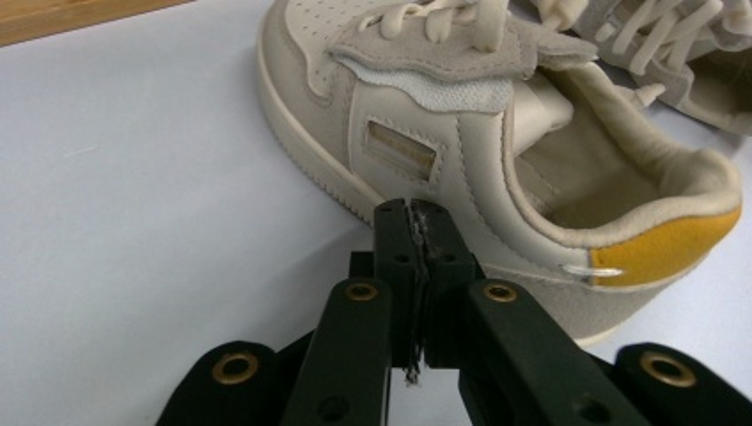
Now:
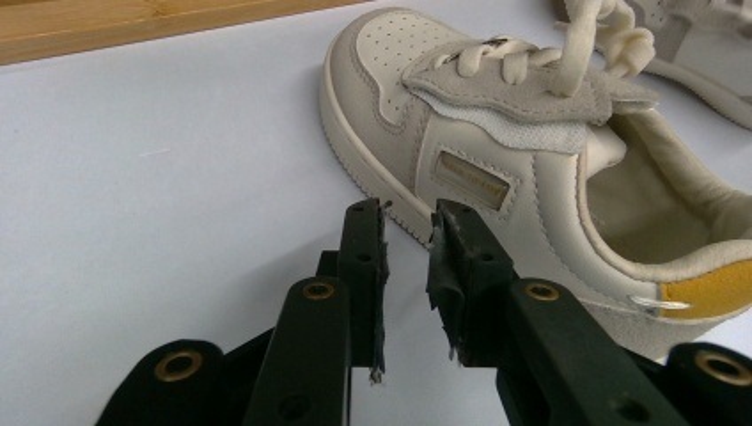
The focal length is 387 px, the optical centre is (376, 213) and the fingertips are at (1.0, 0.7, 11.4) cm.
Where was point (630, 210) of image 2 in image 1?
[582, 175]
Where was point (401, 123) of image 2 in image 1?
[329, 94]
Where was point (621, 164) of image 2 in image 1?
[569, 126]
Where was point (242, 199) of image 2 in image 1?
[178, 194]
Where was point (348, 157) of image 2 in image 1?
[286, 136]
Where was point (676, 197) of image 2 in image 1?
[625, 159]
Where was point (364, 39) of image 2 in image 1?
[294, 9]
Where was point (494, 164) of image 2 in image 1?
[420, 131]
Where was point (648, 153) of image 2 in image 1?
[594, 113]
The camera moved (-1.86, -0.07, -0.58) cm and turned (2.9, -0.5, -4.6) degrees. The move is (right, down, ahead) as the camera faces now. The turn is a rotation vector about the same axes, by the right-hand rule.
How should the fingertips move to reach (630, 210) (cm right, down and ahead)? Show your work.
Same point in image 1: (582, 175)
Lens distortion: small
Without the rotation = (582, 175) rotated by (-2.9, 0.5, 4.6) degrees = (587, 211)
Parallax in x = 587 - 630 = -43 px
Pixels from centre = 587 - 376 = 211 px
Depth = (focal length * move right - pixels from centre * move ahead) / parallax = (387 * (-1.86) - 211 * (-0.58)) / (-43) = (-719.82 - (-122.38)) / (-43) = -597.44 / (-43) = 13.9 cm
Right of the camera = (x - centre x) * depth / focal length = (630 - 376) * 13.9 / 387 = 9.1 cm
Down from the camera = (y - centre y) * depth / focal length = (210 - 213) * 13.9 / 387 = -0.1 cm
Offset = (right, down, depth) - fingertips = (9.1, -0.1, 13.9) - (1.0, 0.7, 11.4) = (8.1, -0.8, 2.5) cm
Is that point where the fingertips would close? no
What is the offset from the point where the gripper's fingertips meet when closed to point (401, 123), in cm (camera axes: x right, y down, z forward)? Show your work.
Same point in image 1: (329, 94)
Lens distortion: small
Without the rotation = (329, 94) rotated by (-2.9, 0.5, 4.6) degrees = (342, 112)
Parallax in x = 342 - 401 = -59 px
Pixels from centre = 342 - 376 = -34 px
Depth = (focal length * move right - pixels from centre * move ahead) / parallax = (387 * (-1.86) - (-34) * (-0.58)) / (-59) = (-719.82 - 19.72) / (-59) = -739.54 / (-59) = 12.5 cm
Right of the camera = (x - centre x) * depth / focal length = (401 - 376) * 12.5 / 387 = 0.8 cm
Down from the camera = (y - centre y) * depth / focal length = (123 - 213) * 12.5 / 387 = -2.9 cm
Offset = (right, down, depth) - fingertips = (0.8, -2.9, 12.5) - (1.0, 0.7, 11.4) = (-0.2, -3.6, 1.1) cm
Is that point where the fingertips would close? no
